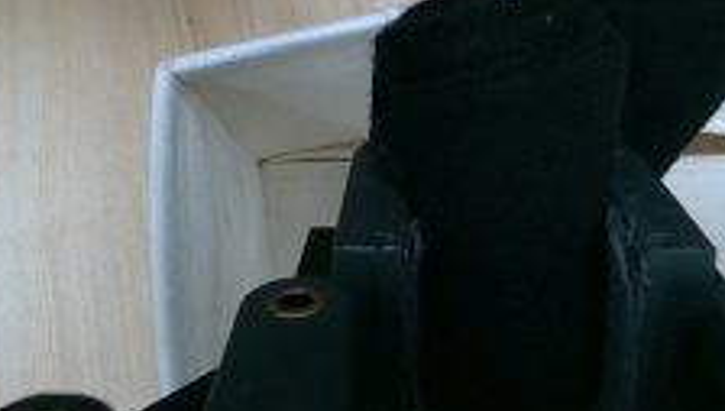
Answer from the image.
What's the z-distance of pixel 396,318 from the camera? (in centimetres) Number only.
8.2
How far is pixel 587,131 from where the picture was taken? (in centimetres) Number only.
8.2
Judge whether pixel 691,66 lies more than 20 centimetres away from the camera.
No.
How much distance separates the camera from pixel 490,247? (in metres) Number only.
0.085
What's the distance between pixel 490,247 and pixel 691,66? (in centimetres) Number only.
4.6
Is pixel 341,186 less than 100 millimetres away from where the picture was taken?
No.
